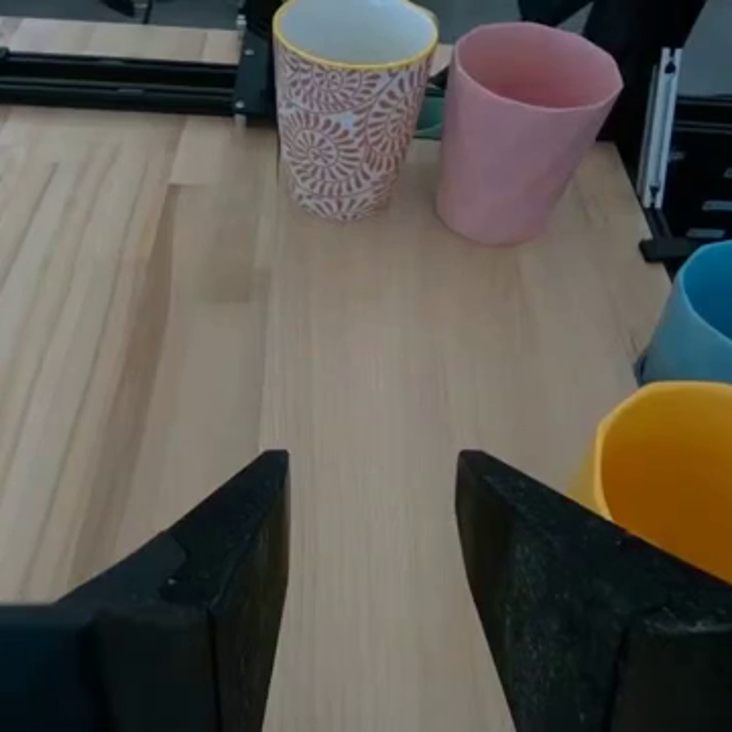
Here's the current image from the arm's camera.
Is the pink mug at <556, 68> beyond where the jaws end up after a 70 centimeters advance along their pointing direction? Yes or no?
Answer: No
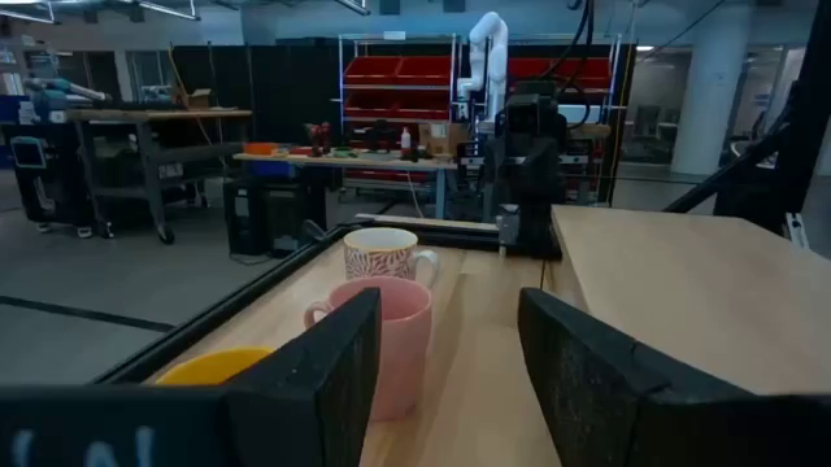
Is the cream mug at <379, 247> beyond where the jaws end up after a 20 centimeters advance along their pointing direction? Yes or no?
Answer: Yes
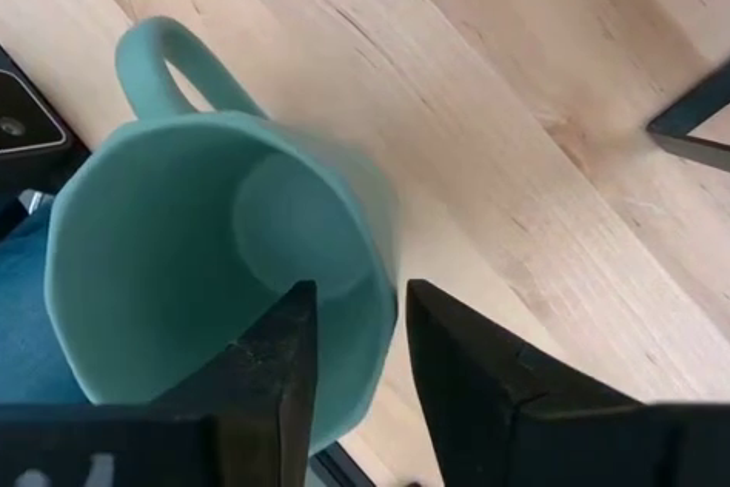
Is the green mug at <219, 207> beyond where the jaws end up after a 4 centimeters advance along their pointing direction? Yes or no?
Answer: Yes
